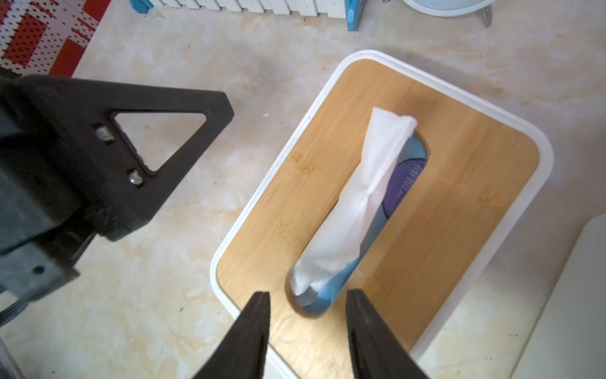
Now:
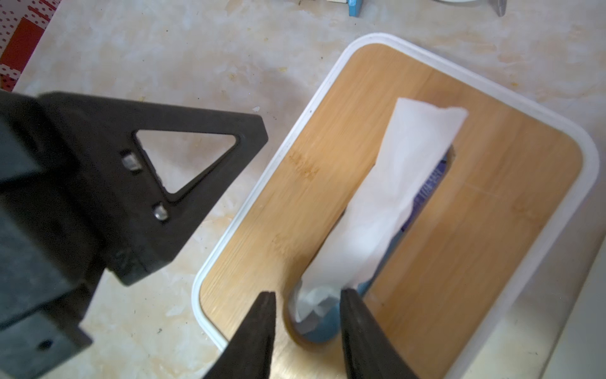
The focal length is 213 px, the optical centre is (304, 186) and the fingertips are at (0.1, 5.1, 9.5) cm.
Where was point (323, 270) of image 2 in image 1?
[317, 249]
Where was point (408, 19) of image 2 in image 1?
[402, 31]
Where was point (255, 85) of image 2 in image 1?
[265, 93]
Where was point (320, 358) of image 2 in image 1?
[315, 323]
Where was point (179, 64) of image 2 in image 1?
[199, 76]
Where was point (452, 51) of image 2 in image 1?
[442, 60]
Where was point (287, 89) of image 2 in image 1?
[293, 97]
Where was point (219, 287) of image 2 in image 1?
[232, 264]
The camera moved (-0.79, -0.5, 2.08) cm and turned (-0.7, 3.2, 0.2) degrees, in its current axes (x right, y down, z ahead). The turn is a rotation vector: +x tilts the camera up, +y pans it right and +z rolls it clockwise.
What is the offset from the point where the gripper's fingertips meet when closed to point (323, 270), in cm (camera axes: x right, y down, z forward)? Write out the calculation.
Match in image 1: (317, 249)
Lens distortion: small
Corrected for the turn = (317, 249) rotated by (0.7, -3.2, -0.2) degrees = (305, 246)
Parallax in y = 246 − 270 = -24 px
Pixels from centre = 246 − 186 = 60 px
Depth = (focal length × move down − pixels from centre × move ahead) / parallax = (213 × (-0.5) − 60 × 2.08) / (-24) = (-106.5 − 124.8) / (-24) = -231.3 / (-24) = 9.6 cm
Right of the camera ≈ 0.9 cm
Down from the camera ≈ 3.5 cm
From the fingertips = (right, down, depth) − fingertips = (0.9, 3.5, 9.6) − (0.1, 5.1, 9.5) = (0.8, -1.6, 0.1) cm
Would closing now pinch that exact spot? maybe
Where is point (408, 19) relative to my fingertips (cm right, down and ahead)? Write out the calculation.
Match in image 1: (402, 31)
Lens distortion: small
Corrected for the turn = (402, 31) rotated by (0.7, -3.2, -0.2) degrees = (388, 30)
Parallax in x = 388 − 408 = -20 px
Pixels from centre = 388 − 304 = 84 px
Depth = (focal length × move right − pixels from centre × move ahead) / parallax = (213 × (-0.79) − 84 × 2.08) / (-20) = (-168.27 − 174.72) / (-20) = -342.99 / (-20) = 17.1 cm
Right of the camera ≈ 8.4 cm
Down from the camera ≈ -12.6 cm
From the fingertips = (right, down, depth) − fingertips = (8.4, -12.6, 17.1) − (0.1, 5.1, 9.5) = (8.3, -17.7, 7.6) cm
Would closing now pinch that exact spot? no
